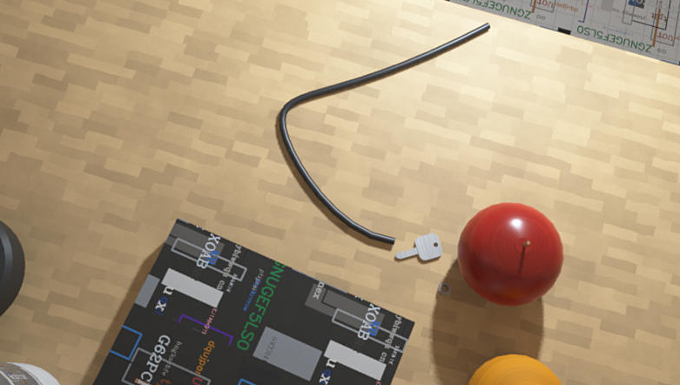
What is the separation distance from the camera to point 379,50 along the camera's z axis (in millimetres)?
654

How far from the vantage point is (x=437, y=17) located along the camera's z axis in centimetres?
66.6

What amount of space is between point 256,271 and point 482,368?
0.631ft

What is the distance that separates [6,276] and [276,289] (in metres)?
0.209

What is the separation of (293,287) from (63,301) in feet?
0.626

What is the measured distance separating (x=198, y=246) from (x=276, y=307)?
0.259 ft

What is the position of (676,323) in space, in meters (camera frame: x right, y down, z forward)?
(0.287, 0.112, 0.605)

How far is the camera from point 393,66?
64.4 centimetres

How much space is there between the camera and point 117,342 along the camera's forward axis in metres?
0.547

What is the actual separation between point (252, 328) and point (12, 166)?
253mm

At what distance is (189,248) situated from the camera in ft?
1.866

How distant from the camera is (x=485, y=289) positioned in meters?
0.550

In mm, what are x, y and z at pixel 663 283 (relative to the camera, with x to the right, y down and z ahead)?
(281, 79, 613)

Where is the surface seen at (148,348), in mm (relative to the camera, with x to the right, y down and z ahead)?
(-148, 121, 547)

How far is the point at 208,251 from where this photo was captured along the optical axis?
1.867 feet

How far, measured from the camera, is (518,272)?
53.4 centimetres

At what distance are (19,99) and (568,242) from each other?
1.629 ft

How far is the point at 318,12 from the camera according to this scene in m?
0.660
